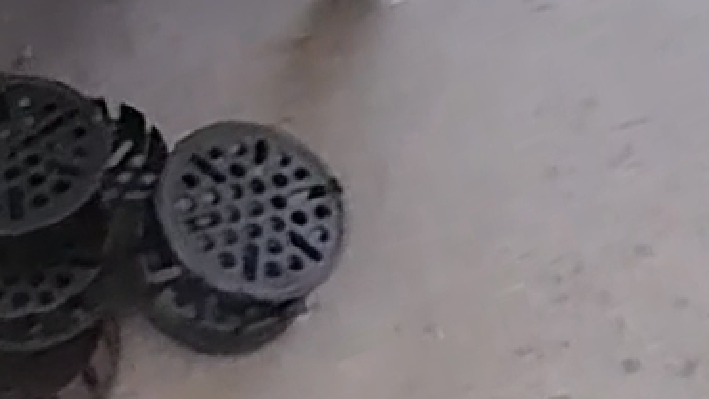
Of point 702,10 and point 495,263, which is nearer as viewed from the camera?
point 495,263

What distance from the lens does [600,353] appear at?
82.5 centimetres

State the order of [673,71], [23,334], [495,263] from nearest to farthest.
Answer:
1. [23,334]
2. [495,263]
3. [673,71]

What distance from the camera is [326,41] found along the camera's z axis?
0.992 metres

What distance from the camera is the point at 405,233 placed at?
0.887m

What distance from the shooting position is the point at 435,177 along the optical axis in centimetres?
91.9

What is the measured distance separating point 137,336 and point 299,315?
118 millimetres

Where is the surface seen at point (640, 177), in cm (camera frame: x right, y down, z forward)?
(21.5, -1.7, 91.6)

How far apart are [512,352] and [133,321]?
0.260 meters

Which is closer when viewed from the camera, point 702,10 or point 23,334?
point 23,334

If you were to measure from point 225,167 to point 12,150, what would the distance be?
14.6 centimetres

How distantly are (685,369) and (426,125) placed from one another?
271 mm

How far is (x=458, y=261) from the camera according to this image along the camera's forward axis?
34.33 inches

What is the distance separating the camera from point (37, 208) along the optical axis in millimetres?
770

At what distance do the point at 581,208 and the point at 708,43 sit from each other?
203mm

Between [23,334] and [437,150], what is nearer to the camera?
[23,334]

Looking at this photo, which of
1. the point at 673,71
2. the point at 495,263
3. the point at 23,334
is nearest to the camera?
the point at 23,334

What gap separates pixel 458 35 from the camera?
99.7cm

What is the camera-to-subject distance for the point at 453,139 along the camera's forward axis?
941mm

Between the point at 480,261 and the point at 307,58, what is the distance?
238 millimetres

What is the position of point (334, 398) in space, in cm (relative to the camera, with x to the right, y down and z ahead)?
(-1.4, 13.4, 80.0)

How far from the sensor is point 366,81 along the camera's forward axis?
97.3 centimetres

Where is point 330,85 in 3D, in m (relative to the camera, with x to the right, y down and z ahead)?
(-0.020, -0.093, 0.966)
